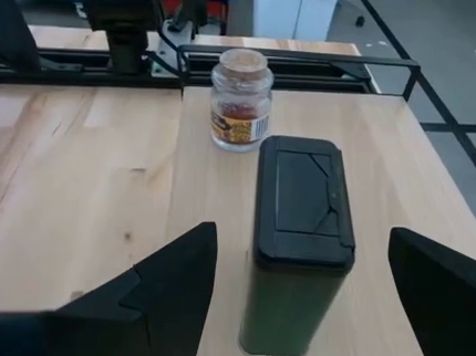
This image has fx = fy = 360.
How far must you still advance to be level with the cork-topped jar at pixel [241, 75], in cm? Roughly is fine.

approx. 13cm

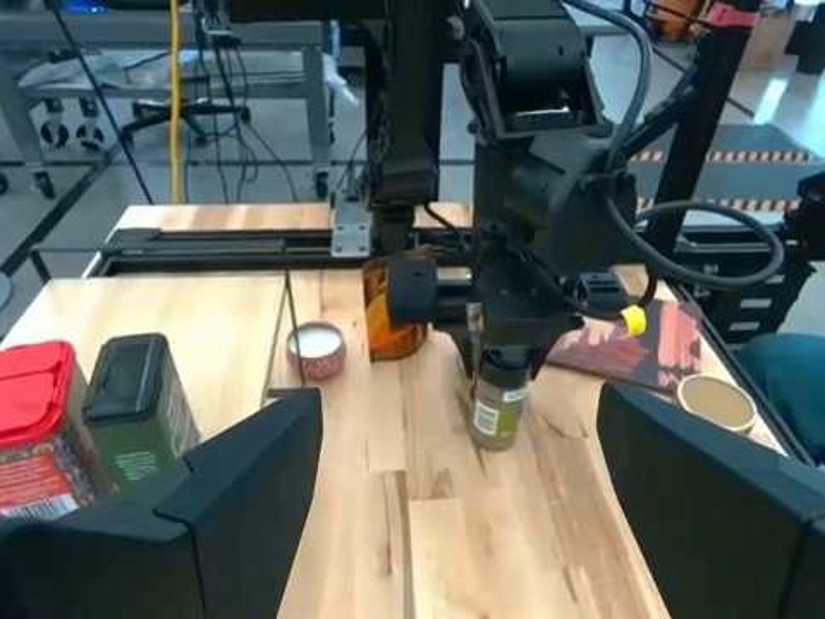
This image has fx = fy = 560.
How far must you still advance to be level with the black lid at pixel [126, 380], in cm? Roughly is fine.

approx. 14cm

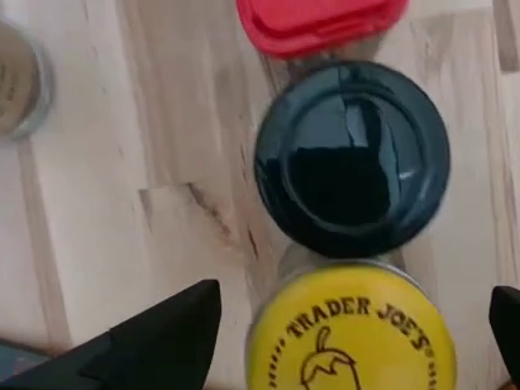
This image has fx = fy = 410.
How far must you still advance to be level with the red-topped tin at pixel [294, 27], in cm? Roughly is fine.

approx. 3cm

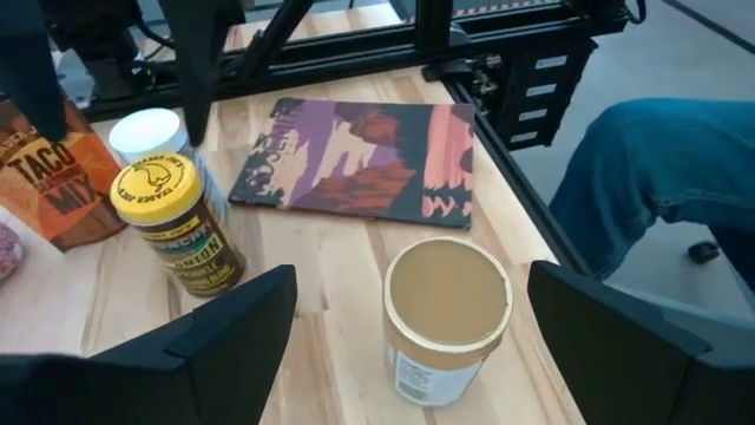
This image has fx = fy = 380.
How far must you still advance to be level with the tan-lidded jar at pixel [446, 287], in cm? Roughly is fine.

approx. 6cm

